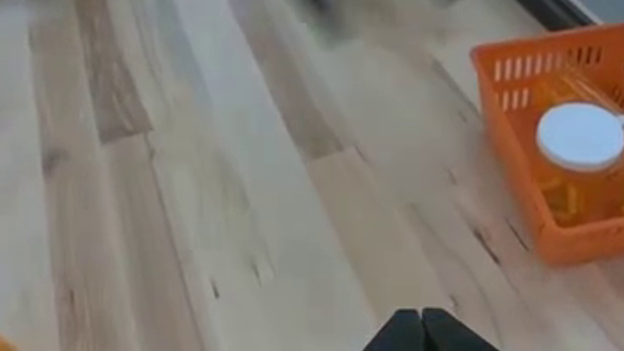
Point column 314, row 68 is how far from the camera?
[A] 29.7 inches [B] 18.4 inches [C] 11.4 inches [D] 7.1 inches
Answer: [B]
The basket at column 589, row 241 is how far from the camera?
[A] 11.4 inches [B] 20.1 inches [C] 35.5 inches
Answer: [A]
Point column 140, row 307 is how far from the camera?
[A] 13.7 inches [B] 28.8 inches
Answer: [A]
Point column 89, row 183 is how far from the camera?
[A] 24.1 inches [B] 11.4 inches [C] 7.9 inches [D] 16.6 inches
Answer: [D]
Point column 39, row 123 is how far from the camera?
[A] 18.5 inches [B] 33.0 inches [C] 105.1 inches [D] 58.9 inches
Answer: [A]
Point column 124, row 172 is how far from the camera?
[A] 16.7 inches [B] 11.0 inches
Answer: [A]
